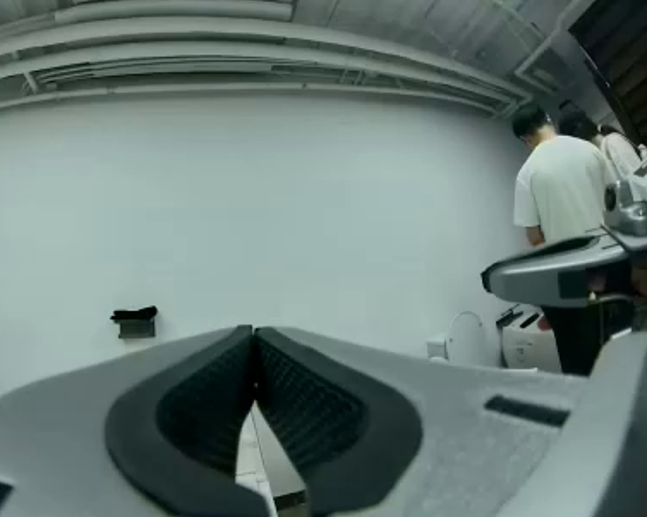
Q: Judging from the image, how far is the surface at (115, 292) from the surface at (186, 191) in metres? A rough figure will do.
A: 0.6 metres.
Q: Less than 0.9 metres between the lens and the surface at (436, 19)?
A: No.
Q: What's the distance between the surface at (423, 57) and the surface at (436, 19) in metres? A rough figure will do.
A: 0.5 metres.
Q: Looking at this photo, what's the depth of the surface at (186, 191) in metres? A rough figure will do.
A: 1.2 metres.
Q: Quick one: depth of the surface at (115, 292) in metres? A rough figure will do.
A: 1.0 metres.
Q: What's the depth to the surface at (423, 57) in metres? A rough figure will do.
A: 1.7 metres.
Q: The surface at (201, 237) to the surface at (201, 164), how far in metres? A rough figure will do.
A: 0.5 metres.
